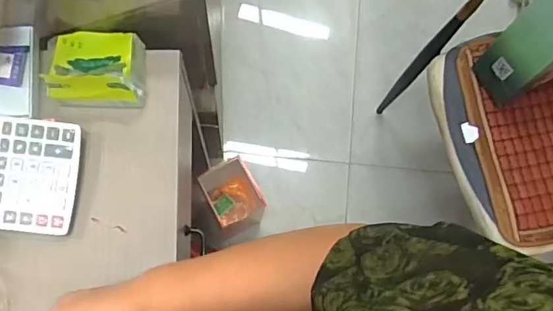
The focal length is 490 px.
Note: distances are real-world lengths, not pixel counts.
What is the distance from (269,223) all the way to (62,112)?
881 millimetres

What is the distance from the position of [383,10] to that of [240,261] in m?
1.395

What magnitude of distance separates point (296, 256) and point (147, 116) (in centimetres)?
33.4

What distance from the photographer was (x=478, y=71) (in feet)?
3.546

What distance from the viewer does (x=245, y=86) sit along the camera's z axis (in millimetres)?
1587

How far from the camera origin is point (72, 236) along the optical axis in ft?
1.924

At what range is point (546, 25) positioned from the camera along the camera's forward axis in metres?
0.884

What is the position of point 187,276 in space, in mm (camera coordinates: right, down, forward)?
(-77, 104, 400)

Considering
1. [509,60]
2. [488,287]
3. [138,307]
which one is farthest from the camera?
[509,60]

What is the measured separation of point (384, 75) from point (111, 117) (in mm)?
1111

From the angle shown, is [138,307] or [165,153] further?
[165,153]

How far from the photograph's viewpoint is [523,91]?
1057 mm

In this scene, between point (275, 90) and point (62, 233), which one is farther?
point (275, 90)

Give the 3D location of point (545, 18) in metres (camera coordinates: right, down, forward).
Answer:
(0.442, -0.223, 0.882)

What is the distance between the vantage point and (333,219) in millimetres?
1426

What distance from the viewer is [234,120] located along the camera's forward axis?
1594mm

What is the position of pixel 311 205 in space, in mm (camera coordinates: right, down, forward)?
(98, 153, 1443)

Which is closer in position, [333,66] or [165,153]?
[165,153]

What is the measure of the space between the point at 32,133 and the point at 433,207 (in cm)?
112.0

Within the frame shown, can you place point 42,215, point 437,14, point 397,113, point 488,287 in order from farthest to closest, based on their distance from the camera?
point 437,14
point 397,113
point 42,215
point 488,287

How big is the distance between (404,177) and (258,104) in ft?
1.655

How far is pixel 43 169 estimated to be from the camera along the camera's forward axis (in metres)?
0.574

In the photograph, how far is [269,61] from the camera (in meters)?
1.580
